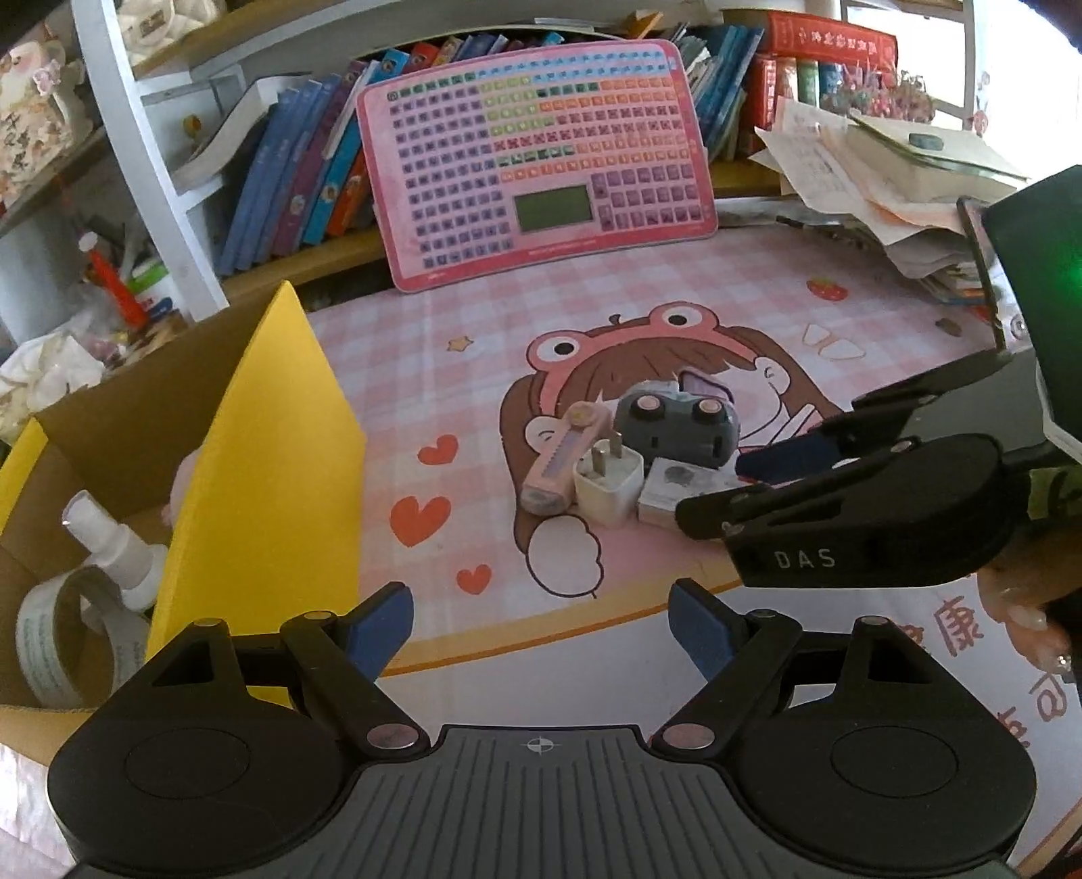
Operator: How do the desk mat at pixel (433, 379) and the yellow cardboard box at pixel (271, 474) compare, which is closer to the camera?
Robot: the yellow cardboard box
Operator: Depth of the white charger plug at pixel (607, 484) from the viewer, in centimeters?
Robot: 22.3 cm
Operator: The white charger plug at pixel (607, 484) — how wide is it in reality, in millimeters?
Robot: 39 mm
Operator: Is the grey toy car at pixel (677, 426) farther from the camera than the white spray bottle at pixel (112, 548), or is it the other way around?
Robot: the grey toy car
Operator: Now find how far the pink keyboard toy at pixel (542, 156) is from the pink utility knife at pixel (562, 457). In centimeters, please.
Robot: 31.0 cm
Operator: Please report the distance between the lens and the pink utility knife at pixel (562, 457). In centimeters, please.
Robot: 25.2 cm
